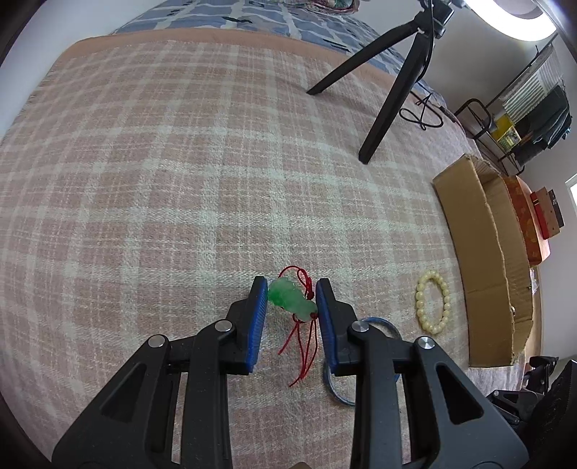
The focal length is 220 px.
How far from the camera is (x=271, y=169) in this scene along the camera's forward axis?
168 millimetres

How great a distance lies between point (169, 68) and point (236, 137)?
0.147 m

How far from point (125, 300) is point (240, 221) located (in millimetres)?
91

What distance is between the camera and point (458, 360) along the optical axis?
0.159m

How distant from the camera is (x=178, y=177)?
140mm

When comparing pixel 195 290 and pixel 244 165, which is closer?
pixel 195 290

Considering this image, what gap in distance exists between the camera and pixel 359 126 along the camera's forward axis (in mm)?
238

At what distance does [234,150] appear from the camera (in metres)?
0.164

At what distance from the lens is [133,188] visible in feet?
0.411

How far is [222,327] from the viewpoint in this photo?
7.8 centimetres

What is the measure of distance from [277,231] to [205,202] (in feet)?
0.173

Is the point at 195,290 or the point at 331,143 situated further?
the point at 331,143

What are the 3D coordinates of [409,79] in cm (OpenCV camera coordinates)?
(11.4, -14.1, 15.3)

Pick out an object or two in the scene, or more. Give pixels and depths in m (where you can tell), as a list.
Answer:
- green jade pendant (290, 298): 0.122 m
- bracelet (432, 301)

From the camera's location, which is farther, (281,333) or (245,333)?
(281,333)

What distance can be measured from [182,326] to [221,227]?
2.61 inches

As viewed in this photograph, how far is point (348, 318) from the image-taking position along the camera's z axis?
88 millimetres

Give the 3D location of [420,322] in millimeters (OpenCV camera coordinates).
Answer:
(115, 83, 159)
